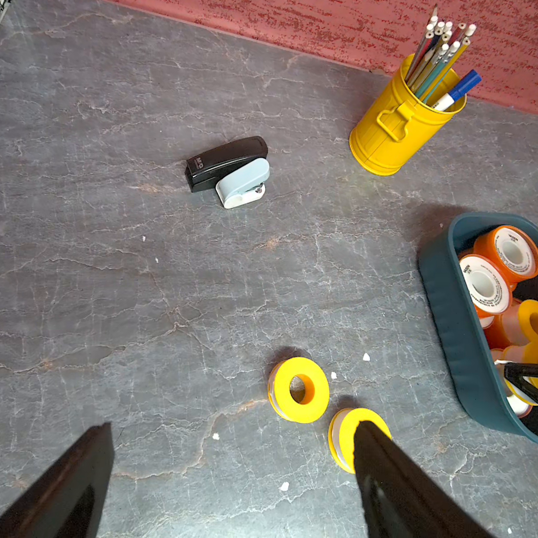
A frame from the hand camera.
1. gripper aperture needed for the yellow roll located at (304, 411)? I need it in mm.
63 millimetres.
